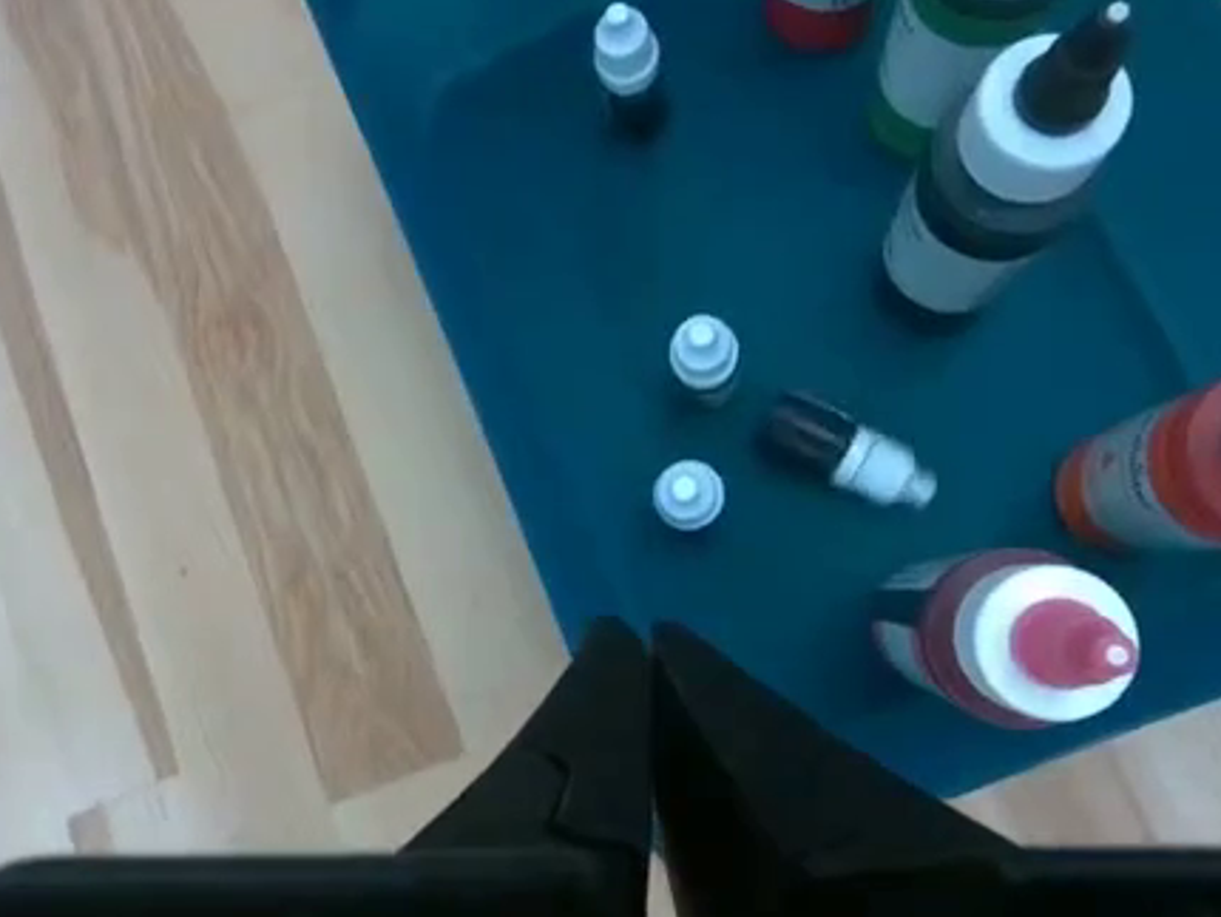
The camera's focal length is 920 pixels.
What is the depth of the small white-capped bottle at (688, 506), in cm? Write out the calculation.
Actual span ≈ 1.8 cm
Edges: (688, 461), (688, 532)
Apparent span = 532 - 461 = 71 px
Depth = focal length · actual span / apparent span = 920 · 1.8 / 71 = 23.3 cm
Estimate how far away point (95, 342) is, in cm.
31.2
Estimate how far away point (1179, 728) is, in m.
0.239
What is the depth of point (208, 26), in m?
0.318
